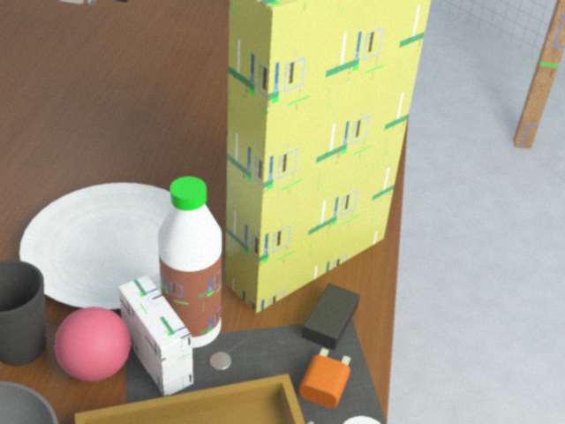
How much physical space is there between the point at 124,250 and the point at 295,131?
10.85 inches

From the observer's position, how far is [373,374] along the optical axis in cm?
72.7

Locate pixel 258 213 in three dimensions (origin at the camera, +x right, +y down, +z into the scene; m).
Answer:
(-0.022, 0.001, 0.692)

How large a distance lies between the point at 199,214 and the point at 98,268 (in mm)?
207

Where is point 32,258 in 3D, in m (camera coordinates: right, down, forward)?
(-0.259, 0.048, 0.793)

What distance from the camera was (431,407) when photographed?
1765 mm

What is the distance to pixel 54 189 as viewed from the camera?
0.904 m

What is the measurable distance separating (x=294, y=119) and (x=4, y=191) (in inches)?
16.63

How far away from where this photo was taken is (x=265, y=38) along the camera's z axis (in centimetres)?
57.9

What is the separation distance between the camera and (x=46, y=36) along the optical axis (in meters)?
1.174

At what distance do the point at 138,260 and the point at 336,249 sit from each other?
0.213m

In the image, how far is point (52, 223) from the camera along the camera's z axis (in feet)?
2.751

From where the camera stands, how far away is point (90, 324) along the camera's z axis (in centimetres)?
66.7

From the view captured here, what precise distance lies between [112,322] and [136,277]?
0.124 m

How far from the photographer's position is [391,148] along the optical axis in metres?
0.775

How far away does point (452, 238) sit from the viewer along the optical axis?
2.212 metres

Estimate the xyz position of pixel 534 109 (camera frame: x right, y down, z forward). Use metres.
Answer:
(0.819, -0.334, 2.470)

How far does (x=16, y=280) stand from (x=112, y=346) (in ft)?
0.388
